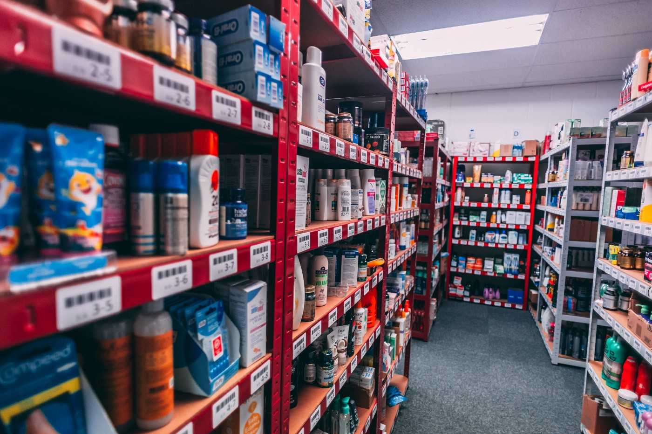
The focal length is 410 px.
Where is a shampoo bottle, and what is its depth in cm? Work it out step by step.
Position in the image: (314, 90)
Edges: (312, 46), (314, 127)
Size in pixels = √((314 − 312)² + (127 − 46)²) = 81 px
True size ≈ 20.5 cm
Distance = focal length × true size ÷ size in pixels = 410 × 20.5 ÷ 81 = 103.8 cm
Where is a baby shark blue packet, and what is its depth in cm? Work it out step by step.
Position in the image: (78, 187)
Edges: (73, 128), (83, 251)
Size in pixels = √((83 − 73)² + (251 − 128)²) = 123 px
True size ≈ 14.5 cm
Distance = focal length × true size ÷ size in pixels = 410 × 14.5 ÷ 123 = 48.3 cm
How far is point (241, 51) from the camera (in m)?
0.70
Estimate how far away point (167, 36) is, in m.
0.55
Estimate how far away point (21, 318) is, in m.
0.41
